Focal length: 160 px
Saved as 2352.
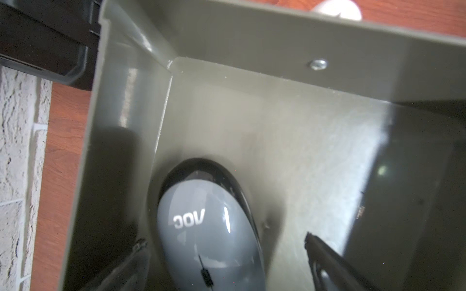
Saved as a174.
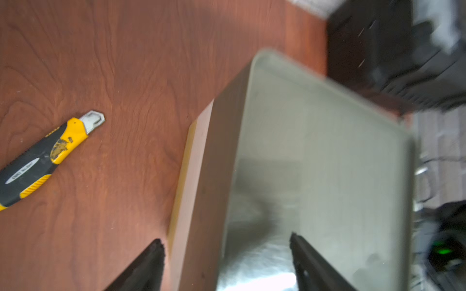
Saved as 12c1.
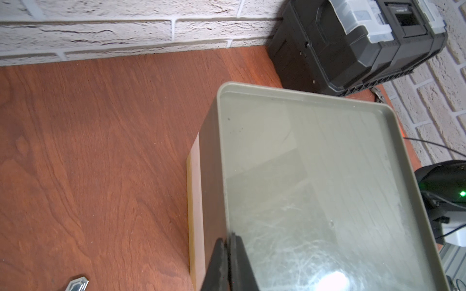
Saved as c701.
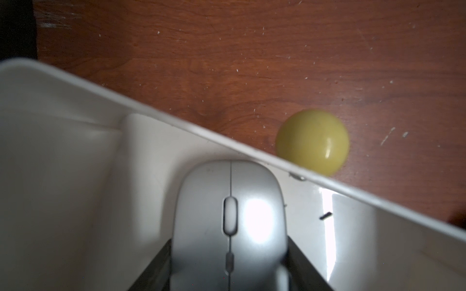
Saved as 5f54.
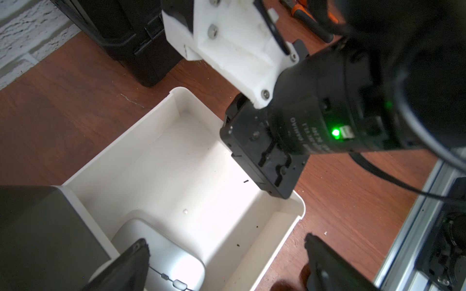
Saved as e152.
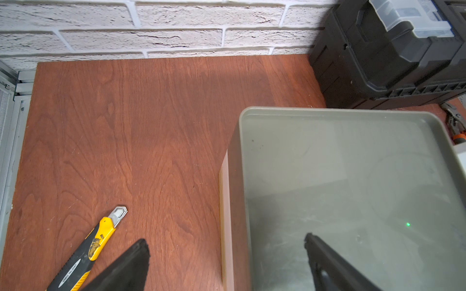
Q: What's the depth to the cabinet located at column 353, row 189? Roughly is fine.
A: Roughly 13 cm
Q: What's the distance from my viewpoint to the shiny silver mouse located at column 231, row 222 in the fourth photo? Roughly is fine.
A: Roughly 8 cm
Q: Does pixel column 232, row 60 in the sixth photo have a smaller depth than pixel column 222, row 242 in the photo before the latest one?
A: Nope
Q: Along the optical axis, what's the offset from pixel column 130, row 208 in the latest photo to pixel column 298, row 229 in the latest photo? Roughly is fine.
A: Roughly -18 cm
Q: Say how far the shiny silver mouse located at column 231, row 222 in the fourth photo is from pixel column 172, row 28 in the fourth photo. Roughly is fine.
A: Roughly 17 cm
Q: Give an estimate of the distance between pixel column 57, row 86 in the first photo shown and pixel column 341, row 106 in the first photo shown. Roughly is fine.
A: Roughly 47 cm
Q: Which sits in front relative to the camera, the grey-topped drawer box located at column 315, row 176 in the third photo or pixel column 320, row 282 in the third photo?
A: Pixel column 320, row 282 in the third photo
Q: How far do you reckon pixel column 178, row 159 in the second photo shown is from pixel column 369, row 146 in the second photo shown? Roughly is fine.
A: Roughly 25 cm
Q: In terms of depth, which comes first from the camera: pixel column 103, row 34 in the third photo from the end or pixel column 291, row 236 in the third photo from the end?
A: Pixel column 291, row 236 in the third photo from the end
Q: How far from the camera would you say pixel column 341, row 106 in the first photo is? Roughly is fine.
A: Roughly 12 cm
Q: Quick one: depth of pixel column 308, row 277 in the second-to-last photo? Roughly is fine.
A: Roughly 27 cm
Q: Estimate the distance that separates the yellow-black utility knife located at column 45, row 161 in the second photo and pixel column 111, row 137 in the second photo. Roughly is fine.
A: Roughly 7 cm
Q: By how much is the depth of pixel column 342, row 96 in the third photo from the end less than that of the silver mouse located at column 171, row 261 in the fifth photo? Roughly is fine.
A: 10 cm
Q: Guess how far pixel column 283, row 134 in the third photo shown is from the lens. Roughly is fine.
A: Roughly 14 cm
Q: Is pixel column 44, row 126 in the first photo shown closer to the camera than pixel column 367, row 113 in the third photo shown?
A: Nope
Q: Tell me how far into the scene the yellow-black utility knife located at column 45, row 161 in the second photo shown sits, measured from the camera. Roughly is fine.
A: Roughly 20 cm
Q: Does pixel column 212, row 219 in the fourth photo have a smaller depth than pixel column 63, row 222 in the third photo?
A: Yep
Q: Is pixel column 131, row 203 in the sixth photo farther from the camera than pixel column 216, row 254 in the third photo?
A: Yep
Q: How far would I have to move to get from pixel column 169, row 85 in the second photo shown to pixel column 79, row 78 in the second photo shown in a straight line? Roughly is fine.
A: Roughly 12 cm
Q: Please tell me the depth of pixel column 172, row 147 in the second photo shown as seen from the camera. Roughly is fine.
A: Roughly 28 cm
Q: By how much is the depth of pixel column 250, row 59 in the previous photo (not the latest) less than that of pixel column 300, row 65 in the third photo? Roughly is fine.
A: 26 cm
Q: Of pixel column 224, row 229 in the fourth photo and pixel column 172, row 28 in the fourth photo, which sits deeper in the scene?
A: Pixel column 172, row 28 in the fourth photo
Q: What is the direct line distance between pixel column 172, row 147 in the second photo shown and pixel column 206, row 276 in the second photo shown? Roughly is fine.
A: Roughly 22 cm
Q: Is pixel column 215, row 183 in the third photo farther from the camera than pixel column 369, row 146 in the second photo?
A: Nope
